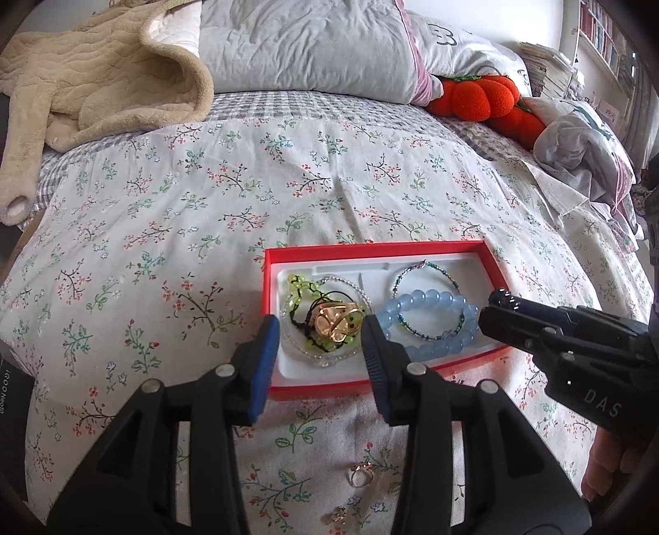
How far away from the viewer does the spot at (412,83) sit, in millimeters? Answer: 490 millimeters
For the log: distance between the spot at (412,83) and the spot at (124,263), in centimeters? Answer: 68.2 centimeters
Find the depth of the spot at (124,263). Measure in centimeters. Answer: 20.0 centimeters
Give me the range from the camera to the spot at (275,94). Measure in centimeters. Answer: 50.8 centimeters
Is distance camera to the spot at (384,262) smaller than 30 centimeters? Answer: yes
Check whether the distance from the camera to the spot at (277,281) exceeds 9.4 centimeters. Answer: yes
